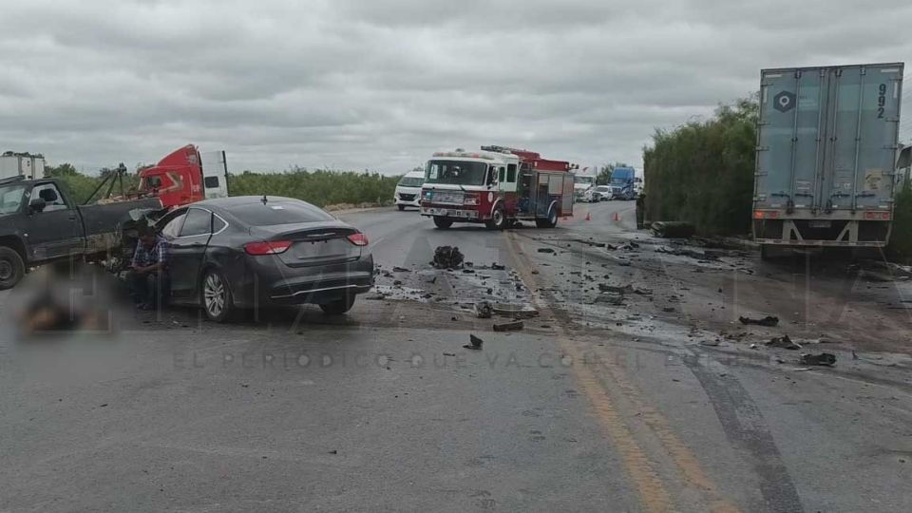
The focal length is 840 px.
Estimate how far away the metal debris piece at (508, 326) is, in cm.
1005.5
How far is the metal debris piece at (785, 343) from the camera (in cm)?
930.5
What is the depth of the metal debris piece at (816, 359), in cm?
841.4
